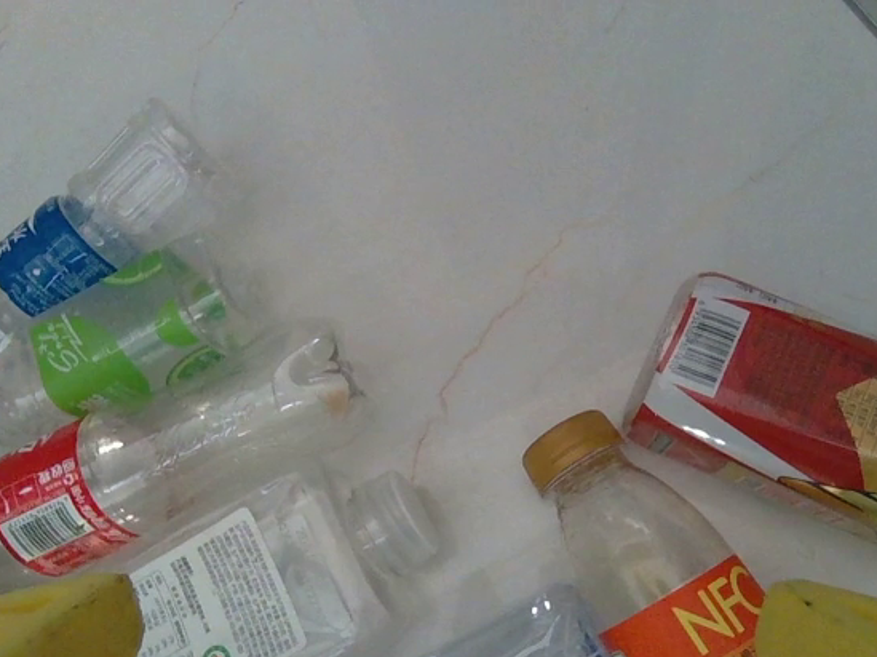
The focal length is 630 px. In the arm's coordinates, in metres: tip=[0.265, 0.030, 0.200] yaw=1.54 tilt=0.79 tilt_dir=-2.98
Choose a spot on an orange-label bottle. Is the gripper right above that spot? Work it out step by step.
Orange-label bottle: at (682, 640)
Where the gripper would land: (526, 591)
Offset right in the image ≈ 0.053 m
Offset up in the image ≈ -0.014 m
Image right, in the arm's axes = (cos(yaw), sin(yaw)) = (cos(1.54), sin(1.54)) = (0.031, 1.000)
Image up, in the arm's axes = (-sin(yaw), cos(yaw)) = (-1.000, 0.031)
Move = offset right · image right + offset up · image up = 0.053 · (0.031, 1.000) + (-0.014) · (-1.000, 0.031) = (0.016, 0.053) m
Target = tip + move = (0.265, 0.030) + (0.016, 0.053) = (0.281, 0.083) m
Length of the move = √(0.016² + 0.053²) = 0.055 m
Lined up (within 0.02 m)? 0.055 ≥ 0.02, so no
